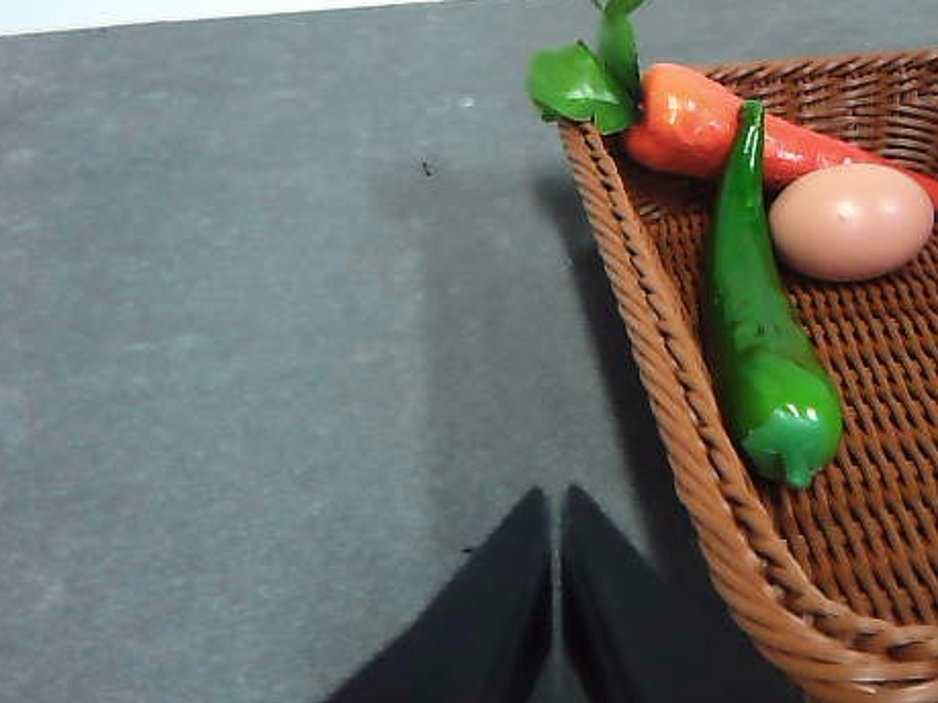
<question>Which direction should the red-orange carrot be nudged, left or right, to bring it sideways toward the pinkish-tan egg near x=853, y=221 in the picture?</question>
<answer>right</answer>
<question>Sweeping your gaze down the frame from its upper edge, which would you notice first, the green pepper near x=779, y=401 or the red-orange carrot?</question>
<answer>the red-orange carrot</answer>
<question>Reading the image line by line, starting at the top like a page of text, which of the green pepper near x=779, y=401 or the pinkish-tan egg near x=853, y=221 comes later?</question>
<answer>the green pepper</answer>
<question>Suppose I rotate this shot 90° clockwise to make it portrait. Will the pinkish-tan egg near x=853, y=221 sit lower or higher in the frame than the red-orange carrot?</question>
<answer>lower</answer>
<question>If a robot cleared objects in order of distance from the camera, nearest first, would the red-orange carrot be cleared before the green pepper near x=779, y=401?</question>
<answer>no</answer>
